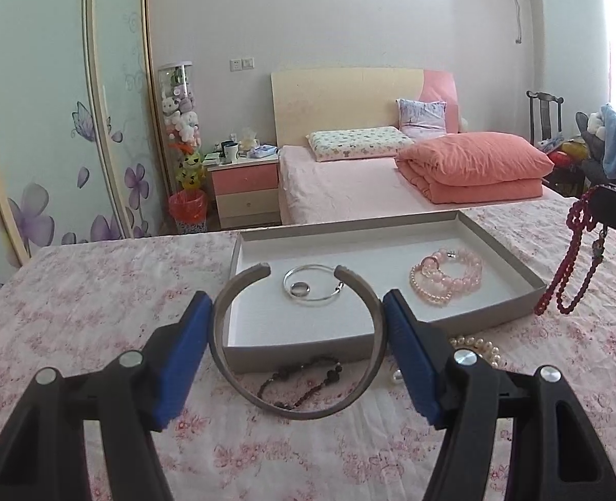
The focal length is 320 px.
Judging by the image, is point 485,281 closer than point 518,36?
Yes

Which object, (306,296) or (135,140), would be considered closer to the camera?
(306,296)

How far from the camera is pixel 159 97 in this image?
193.0cm

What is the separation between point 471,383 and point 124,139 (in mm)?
1917

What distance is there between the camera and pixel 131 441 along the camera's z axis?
0.161 ft

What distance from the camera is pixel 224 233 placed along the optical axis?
19.25 inches

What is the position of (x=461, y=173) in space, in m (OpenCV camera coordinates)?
(0.644, -0.305, 1.173)

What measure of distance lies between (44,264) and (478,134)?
171.0cm

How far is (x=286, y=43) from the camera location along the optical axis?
6.217 feet

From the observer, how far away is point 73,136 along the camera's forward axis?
3.360ft

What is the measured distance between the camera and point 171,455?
0.182m

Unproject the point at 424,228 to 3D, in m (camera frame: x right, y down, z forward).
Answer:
(0.170, -0.030, 0.437)

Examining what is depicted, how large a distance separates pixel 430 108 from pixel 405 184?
1043 millimetres

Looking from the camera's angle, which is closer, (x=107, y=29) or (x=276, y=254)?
(x=276, y=254)

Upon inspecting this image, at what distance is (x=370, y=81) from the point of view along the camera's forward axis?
2.047m

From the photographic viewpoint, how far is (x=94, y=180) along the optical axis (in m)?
1.220

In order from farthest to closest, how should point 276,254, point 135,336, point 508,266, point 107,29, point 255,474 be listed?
point 107,29 → point 276,254 → point 508,266 → point 135,336 → point 255,474

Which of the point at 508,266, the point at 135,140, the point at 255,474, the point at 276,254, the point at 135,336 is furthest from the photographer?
the point at 135,140

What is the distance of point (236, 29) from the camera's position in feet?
5.855

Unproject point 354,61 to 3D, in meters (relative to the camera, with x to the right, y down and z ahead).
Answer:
(0.359, -1.384, 2.017)

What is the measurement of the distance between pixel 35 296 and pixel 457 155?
1432mm

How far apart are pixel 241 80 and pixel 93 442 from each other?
2.288 m

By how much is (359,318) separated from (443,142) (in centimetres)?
129.5
